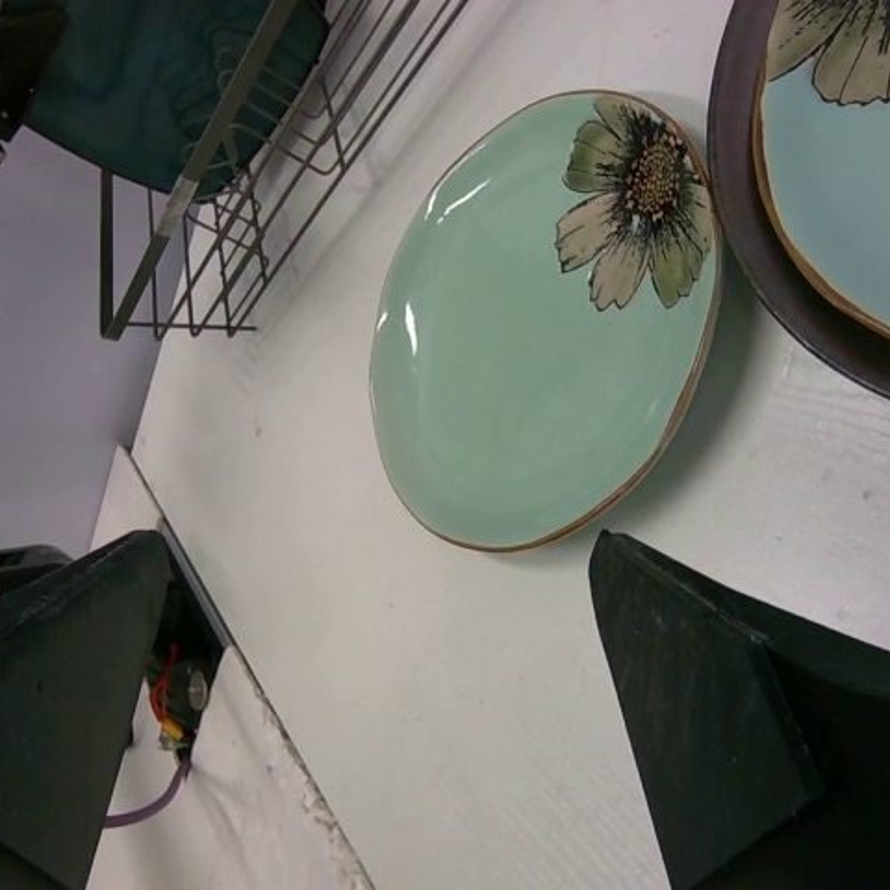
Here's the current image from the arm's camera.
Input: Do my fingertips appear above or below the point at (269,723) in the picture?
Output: Above
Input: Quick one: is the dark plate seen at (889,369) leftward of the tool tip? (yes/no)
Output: No
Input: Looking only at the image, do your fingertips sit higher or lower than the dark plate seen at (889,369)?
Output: Lower
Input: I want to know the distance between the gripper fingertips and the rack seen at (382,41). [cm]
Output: 42.6
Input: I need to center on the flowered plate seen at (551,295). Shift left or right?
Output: right
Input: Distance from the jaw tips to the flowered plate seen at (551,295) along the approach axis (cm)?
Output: 17.5
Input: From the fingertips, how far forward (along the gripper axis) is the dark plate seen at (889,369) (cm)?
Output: 5.1
